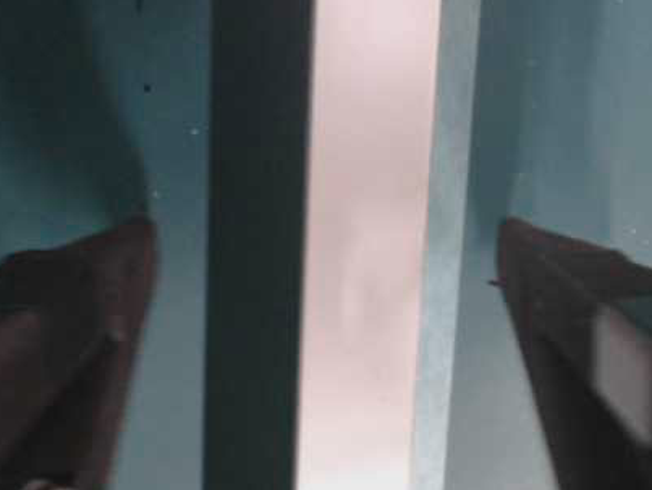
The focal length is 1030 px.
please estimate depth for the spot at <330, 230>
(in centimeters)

16 cm.

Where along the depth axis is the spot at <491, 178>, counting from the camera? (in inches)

7 in.

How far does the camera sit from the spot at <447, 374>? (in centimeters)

18 cm.

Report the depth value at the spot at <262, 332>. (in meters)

0.17 m.

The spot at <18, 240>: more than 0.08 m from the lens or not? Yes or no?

Yes.

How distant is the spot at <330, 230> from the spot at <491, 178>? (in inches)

1 in.

